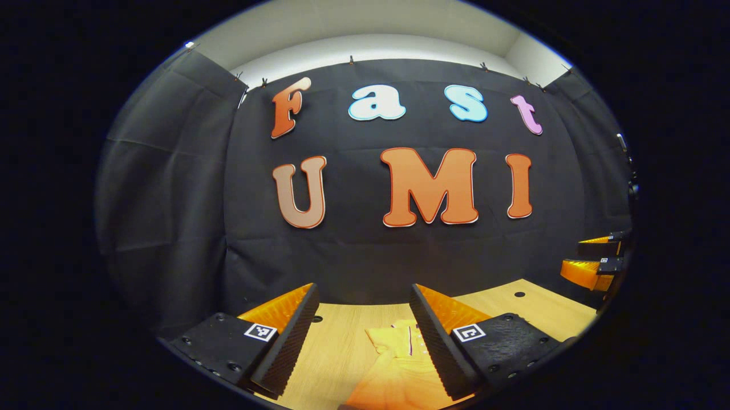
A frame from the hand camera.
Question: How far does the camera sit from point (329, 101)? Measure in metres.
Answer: 0.667

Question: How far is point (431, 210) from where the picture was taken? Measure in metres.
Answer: 0.646

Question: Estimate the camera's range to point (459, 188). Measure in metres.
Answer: 0.631

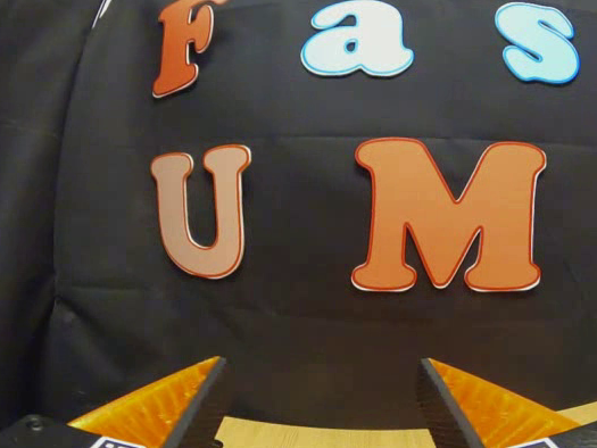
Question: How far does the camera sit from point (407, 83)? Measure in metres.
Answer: 0.650

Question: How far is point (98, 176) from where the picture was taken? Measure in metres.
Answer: 0.797

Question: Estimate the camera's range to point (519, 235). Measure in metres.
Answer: 0.600

